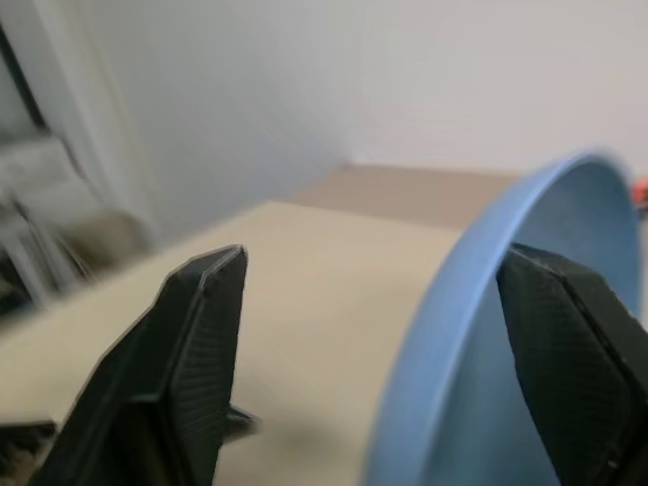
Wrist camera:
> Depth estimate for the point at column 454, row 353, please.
The estimated depth of the point at column 454, row 353 from the camera is 0.079 m.
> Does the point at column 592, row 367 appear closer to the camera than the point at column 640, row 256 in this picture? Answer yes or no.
yes
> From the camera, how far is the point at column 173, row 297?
The camera sees the point at column 173, row 297 at a depth of 0.071 m.
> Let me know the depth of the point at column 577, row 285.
From the lens, the point at column 577, row 285 is about 0.073 m away.
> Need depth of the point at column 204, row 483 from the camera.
The camera is separated from the point at column 204, row 483 by 0.069 m.
